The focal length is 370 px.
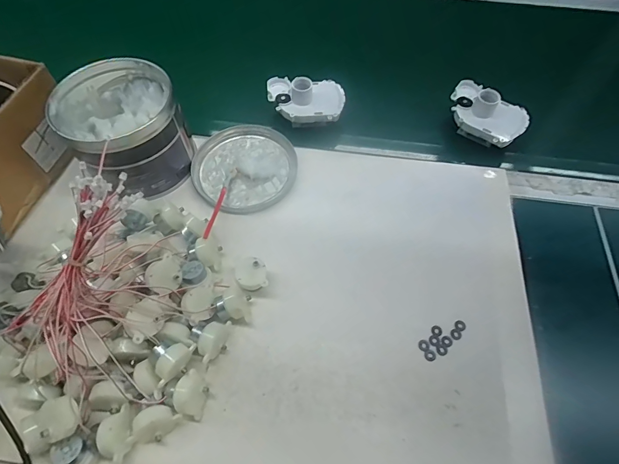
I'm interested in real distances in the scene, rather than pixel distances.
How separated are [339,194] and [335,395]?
0.741 ft

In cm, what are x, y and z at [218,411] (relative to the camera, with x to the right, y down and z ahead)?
(-8.2, 16.1, 33.1)

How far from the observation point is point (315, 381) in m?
0.345

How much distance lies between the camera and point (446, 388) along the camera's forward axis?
34.1 cm

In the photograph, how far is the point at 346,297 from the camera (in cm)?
38.8

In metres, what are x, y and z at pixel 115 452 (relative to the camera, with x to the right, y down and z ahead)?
(-0.156, 0.177, 0.296)

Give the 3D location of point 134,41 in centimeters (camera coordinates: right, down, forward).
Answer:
(-68.4, -74.4, 143.7)

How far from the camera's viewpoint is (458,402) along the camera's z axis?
334 millimetres

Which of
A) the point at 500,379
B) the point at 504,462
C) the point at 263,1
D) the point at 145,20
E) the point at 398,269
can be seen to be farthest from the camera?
the point at 145,20

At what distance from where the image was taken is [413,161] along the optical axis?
0.477 m

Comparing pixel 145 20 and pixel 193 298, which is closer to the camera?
pixel 193 298

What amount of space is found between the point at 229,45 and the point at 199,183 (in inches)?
44.79

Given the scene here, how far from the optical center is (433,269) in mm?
402

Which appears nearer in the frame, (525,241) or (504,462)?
(504,462)

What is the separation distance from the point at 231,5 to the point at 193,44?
23.8 centimetres

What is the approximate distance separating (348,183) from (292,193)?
0.069 m

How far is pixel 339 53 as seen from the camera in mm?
1215

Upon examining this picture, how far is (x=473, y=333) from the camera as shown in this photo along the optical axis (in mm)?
365

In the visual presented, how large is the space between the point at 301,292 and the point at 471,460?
21.1 centimetres

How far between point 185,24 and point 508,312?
1.472 m

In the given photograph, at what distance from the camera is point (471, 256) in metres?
0.409

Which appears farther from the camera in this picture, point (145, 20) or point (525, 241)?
point (145, 20)

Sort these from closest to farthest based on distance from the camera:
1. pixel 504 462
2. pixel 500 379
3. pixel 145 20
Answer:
pixel 504 462 < pixel 500 379 < pixel 145 20
